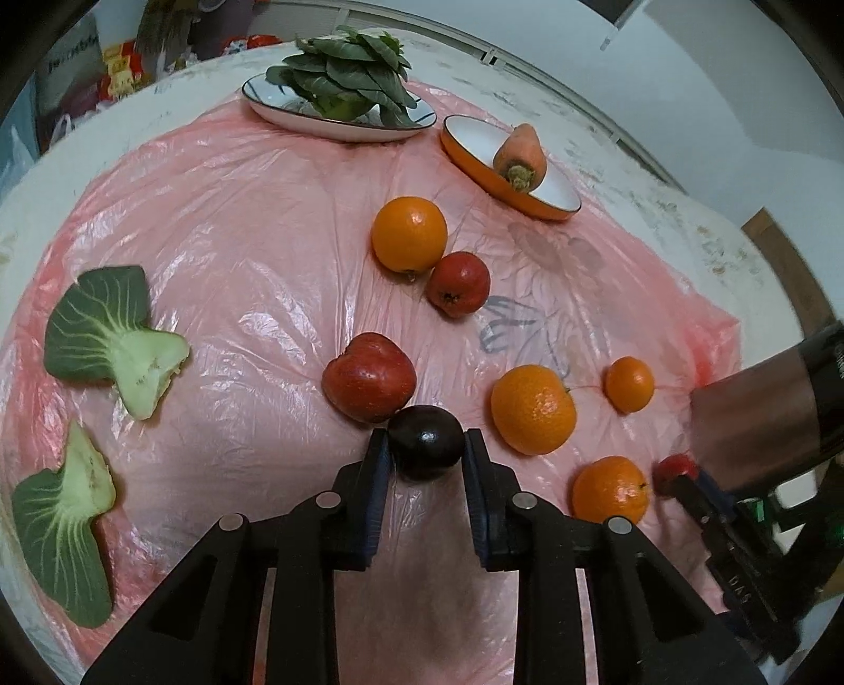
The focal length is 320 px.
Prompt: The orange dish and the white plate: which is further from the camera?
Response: the orange dish

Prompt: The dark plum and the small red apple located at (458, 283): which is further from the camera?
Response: the small red apple

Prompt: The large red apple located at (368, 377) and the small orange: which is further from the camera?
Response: the small orange

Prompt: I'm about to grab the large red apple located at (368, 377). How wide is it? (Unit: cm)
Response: roughly 3.2cm

